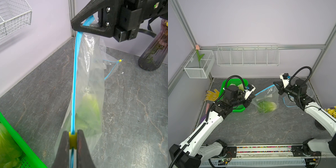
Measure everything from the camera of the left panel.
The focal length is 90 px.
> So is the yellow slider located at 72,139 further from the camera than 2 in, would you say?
yes
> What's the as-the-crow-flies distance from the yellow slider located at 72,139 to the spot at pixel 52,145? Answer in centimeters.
Just about 32.3 cm.
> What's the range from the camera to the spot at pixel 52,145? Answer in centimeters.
Depth: 33.7 cm.
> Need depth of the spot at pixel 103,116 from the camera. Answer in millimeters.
Depth: 413 mm.
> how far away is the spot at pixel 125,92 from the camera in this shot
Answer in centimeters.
Somewhere near 48.6 cm.
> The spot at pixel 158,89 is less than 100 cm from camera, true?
yes
